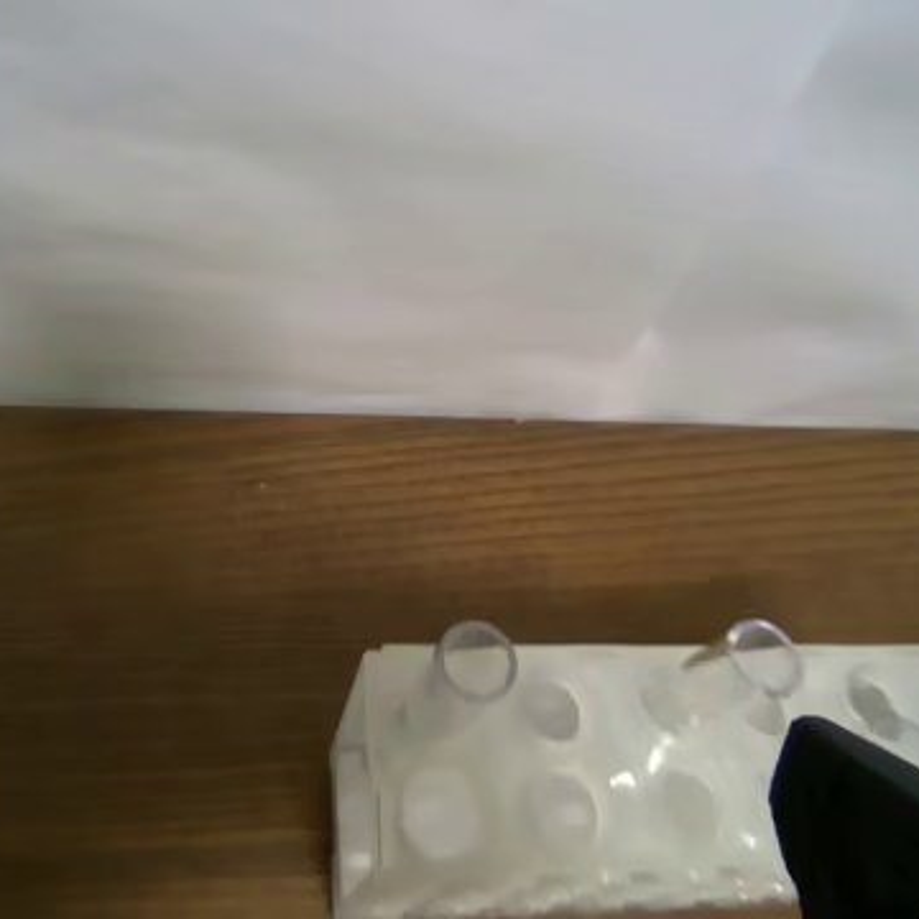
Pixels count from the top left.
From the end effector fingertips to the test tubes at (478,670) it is 4.5 in.
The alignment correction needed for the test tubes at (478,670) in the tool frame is 1.0 in to the right and 2.5 in down.
